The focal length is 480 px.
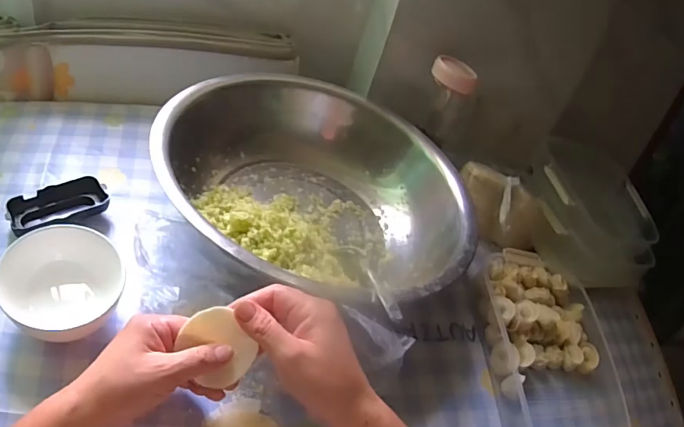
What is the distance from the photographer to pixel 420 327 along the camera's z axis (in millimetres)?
517

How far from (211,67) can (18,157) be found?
0.955 feet

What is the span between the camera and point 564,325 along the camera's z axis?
0.58 m

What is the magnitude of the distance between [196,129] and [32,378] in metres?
0.35

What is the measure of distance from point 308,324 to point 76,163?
378 millimetres

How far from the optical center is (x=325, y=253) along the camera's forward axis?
0.50m

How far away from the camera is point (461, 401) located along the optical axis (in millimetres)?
473

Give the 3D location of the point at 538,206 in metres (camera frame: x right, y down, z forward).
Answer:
(0.294, -0.020, 0.669)

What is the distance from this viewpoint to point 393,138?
23.36 inches

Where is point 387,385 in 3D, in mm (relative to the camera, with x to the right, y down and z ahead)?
(51, 162, 450)

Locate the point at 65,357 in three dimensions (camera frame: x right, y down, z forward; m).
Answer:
(-0.232, 0.121, 0.345)

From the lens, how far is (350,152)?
0.59 meters

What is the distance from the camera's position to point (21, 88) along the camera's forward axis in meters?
0.58

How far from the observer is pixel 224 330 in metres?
0.34

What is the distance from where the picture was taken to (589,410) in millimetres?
537
